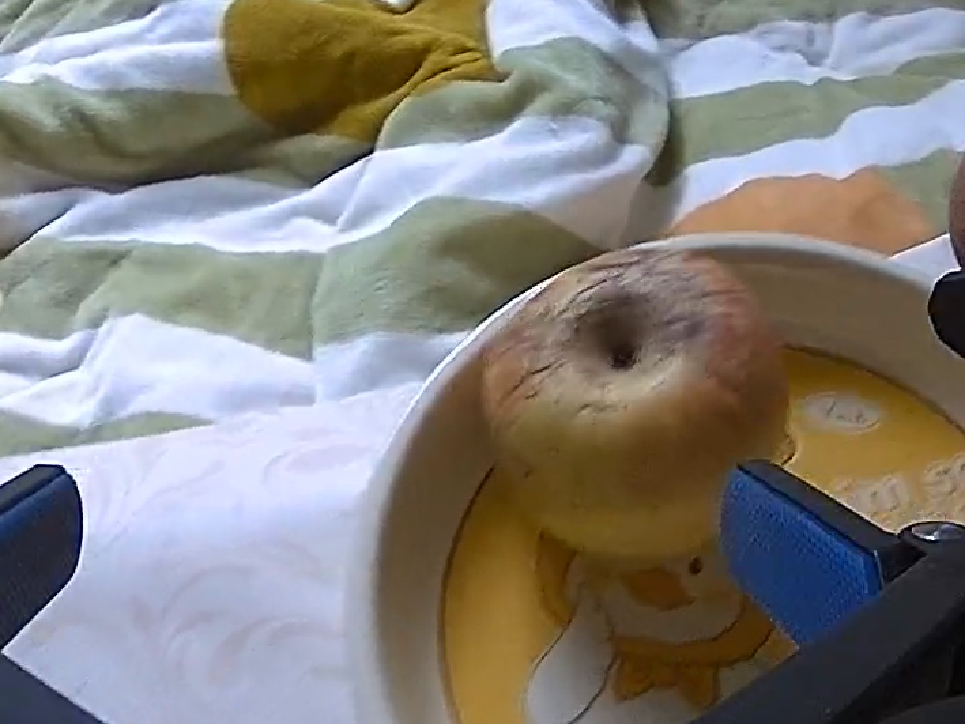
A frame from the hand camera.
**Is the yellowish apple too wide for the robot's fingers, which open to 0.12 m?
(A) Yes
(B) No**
(B)

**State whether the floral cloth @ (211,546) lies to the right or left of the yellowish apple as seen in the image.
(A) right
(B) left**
(B)

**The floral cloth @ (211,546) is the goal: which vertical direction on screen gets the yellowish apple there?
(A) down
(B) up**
(A)

